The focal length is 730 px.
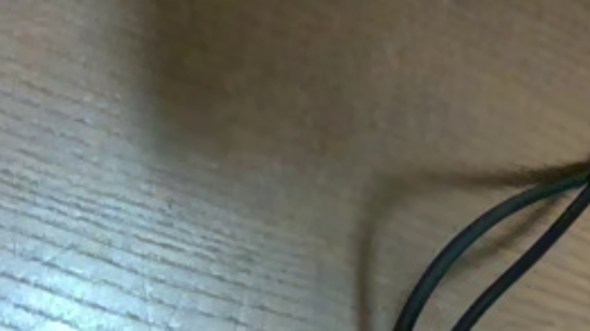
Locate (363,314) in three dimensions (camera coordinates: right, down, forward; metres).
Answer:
(0.020, 0.044, 0.213)

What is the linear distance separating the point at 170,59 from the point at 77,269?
60 millimetres

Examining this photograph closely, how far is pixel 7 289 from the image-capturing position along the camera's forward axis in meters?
0.204

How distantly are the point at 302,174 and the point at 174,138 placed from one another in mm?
35

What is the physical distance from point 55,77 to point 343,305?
96 mm

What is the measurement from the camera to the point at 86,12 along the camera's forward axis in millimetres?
198

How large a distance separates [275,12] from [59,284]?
0.091m

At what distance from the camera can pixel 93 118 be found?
0.201m

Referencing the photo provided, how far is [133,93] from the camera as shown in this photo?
0.660ft

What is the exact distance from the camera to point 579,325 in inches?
8.68

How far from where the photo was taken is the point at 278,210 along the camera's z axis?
0.682 feet

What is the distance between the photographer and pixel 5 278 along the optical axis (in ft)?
0.668

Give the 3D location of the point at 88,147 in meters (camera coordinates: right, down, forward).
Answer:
(-0.051, -0.004, 0.202)

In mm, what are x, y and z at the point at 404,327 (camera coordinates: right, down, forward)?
(33, 48, 214)

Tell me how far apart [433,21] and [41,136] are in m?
0.107

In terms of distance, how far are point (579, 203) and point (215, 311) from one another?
112 mm

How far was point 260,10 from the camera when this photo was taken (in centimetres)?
20.1

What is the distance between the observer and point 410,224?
212mm
